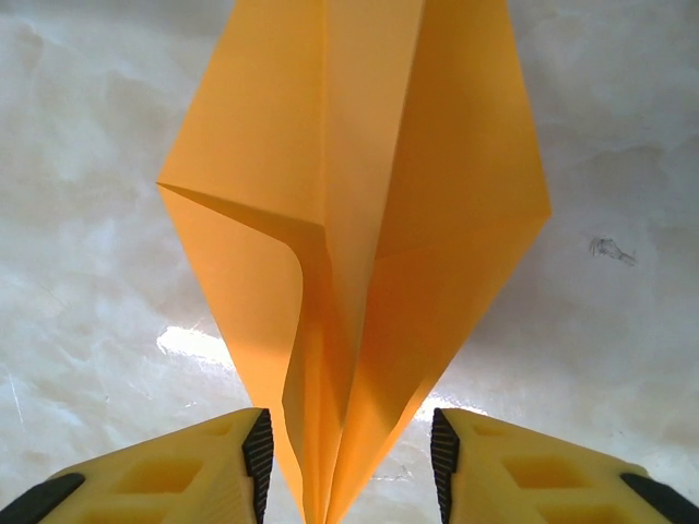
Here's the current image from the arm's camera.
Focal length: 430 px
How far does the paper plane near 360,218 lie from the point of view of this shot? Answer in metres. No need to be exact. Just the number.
0.11
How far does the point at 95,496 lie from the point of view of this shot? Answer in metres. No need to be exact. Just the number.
0.06
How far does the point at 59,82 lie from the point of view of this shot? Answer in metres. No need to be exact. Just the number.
0.14
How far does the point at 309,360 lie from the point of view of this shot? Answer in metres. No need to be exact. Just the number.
0.12
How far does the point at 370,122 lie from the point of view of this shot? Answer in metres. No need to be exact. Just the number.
0.11
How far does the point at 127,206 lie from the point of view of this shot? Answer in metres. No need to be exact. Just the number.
0.14
